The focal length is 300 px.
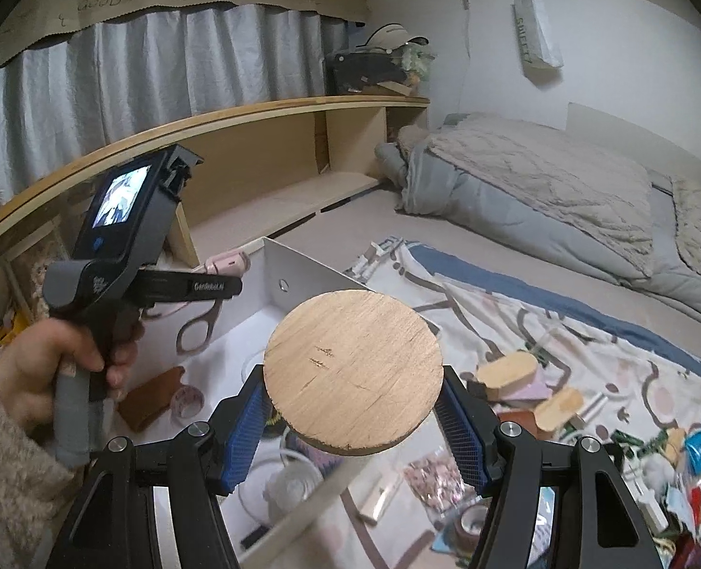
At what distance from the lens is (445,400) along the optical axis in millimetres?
94

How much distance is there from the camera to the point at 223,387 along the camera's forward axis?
12.43 inches

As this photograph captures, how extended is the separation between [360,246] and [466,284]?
243 millimetres

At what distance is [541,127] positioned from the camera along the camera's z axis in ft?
2.37

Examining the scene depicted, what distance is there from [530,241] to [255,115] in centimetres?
66.0

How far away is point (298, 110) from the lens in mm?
575

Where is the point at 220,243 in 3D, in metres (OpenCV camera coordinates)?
(-0.282, -0.091, 0.600)

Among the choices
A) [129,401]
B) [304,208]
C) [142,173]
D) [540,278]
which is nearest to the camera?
[142,173]

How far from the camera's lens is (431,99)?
993 millimetres

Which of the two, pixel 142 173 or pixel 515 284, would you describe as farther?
pixel 515 284

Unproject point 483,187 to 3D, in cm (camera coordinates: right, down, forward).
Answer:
(32.1, -23.9, 64.5)

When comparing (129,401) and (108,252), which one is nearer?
(108,252)

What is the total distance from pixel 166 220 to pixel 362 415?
15.8 centimetres

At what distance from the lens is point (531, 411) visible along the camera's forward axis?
0.27 m

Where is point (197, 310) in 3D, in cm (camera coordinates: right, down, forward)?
(-18.8, 3.1, 33.0)

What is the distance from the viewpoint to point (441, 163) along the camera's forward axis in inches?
26.78

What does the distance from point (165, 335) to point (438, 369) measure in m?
0.32

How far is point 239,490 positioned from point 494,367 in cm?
31.3

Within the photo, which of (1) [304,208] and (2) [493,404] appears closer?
(2) [493,404]

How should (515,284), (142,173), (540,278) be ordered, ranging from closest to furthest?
(142,173), (515,284), (540,278)

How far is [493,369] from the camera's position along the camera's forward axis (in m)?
0.31

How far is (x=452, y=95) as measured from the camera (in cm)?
93.2

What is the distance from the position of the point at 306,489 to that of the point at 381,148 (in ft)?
2.84
